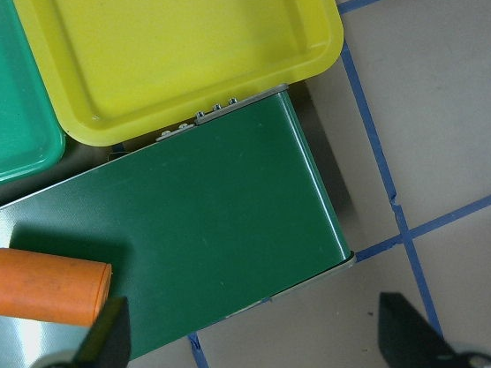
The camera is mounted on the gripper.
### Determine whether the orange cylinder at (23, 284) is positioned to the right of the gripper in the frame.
No.

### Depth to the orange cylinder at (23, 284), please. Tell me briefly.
Roughly 292mm.

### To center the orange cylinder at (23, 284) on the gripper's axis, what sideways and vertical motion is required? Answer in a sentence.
It's 153mm to the left and 48mm down in the gripper's frame.

